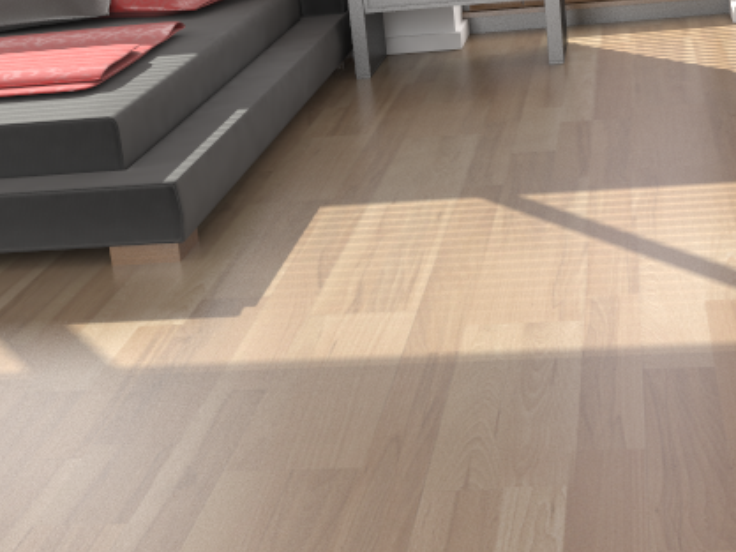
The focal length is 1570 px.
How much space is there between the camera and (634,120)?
4.29 metres

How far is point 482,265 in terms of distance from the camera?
3210 millimetres

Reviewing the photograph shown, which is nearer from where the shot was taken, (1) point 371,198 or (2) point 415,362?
(2) point 415,362

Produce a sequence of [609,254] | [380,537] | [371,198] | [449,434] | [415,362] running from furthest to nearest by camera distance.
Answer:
[371,198] → [609,254] → [415,362] → [449,434] → [380,537]

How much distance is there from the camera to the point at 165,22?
4898 millimetres

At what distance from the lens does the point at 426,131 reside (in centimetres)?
443

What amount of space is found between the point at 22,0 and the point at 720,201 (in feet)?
8.32

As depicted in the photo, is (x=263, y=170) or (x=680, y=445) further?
(x=263, y=170)

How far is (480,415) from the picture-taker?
2482 mm

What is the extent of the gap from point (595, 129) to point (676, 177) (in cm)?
58

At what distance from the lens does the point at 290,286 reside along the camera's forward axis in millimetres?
3207

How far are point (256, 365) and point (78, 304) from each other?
0.61 metres

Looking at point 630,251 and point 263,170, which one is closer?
point 630,251

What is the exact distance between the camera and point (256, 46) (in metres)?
4.84

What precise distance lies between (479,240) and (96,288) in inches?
32.6

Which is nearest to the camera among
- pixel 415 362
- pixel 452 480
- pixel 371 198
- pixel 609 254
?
pixel 452 480

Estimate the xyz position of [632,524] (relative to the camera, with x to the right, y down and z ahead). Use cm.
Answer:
(35, 33, 209)

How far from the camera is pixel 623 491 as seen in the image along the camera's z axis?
2182 mm

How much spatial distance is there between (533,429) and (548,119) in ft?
7.01

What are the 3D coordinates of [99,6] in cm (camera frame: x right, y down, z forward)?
(-86, -87, 499)

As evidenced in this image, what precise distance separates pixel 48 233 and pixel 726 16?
124 inches

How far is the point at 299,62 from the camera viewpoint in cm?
468

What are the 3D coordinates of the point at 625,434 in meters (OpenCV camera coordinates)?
(0.39, 0.24, 2.36)
